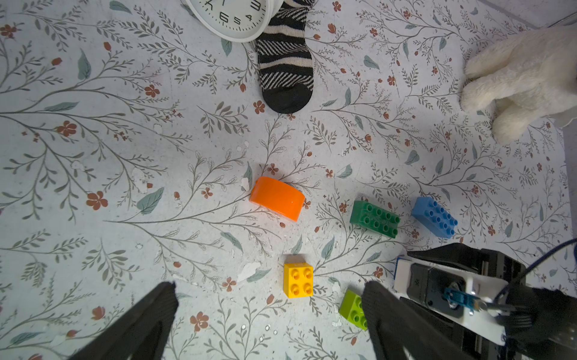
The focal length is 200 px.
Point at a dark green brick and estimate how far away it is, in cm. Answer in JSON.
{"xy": [371, 216], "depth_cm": 27.5}
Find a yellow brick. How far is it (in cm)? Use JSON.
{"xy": [297, 286], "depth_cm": 23.5}
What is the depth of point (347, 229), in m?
0.286
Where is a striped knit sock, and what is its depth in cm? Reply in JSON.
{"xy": [285, 60], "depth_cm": 27.0}
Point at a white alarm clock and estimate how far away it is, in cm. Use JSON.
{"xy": [237, 19], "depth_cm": 23.5}
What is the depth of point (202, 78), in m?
0.252
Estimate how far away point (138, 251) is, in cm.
21.5
